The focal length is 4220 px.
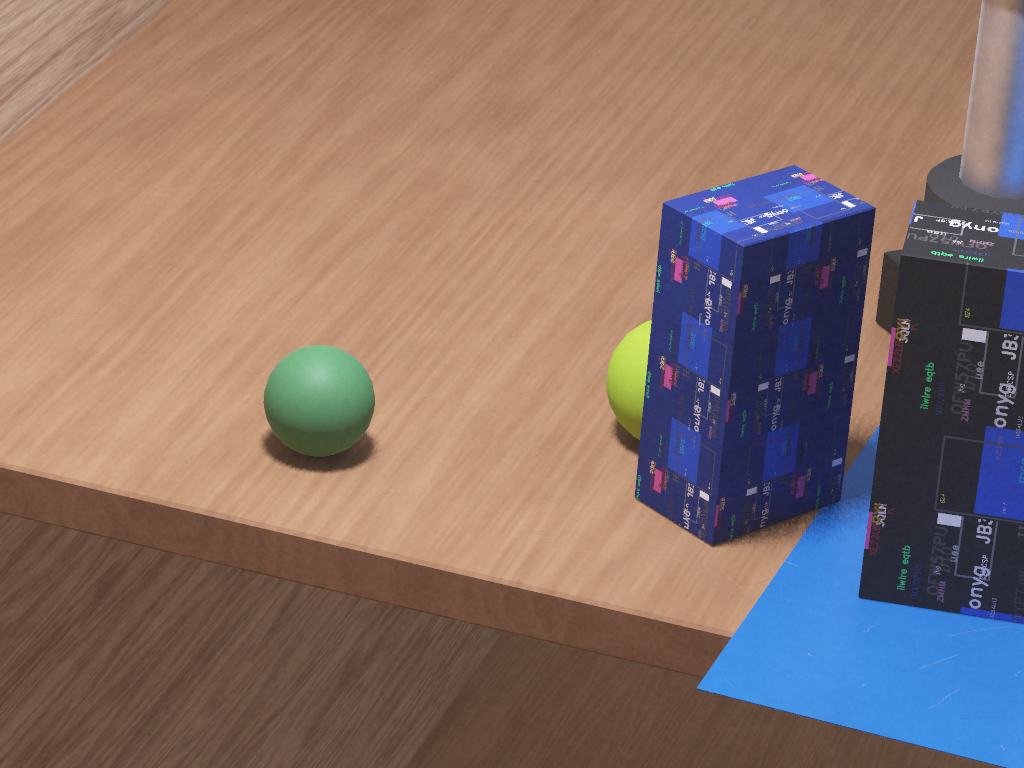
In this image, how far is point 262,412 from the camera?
223.0 cm

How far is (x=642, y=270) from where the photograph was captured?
2.42 metres

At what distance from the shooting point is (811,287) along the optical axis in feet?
6.90

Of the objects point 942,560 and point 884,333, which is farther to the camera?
point 884,333

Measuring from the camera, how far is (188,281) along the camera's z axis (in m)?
2.37

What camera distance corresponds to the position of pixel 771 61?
2.72 m

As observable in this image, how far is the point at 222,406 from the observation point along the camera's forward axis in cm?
223.3

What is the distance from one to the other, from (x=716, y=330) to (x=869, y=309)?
1.064 feet

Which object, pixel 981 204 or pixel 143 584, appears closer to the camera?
pixel 981 204

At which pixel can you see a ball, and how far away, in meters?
(319, 400), 2.155 meters

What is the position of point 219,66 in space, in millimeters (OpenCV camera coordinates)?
(-183, -199, 2645)

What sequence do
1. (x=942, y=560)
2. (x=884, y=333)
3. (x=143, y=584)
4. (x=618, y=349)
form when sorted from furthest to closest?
1. (x=143, y=584)
2. (x=884, y=333)
3. (x=618, y=349)
4. (x=942, y=560)

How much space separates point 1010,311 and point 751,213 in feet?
0.50

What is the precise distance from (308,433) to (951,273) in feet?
1.17

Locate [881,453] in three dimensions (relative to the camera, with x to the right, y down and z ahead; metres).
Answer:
(0.180, 0.034, 2.059)

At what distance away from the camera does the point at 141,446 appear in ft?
7.17

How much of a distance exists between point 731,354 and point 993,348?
13.7 centimetres

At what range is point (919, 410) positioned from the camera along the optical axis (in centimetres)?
204.5
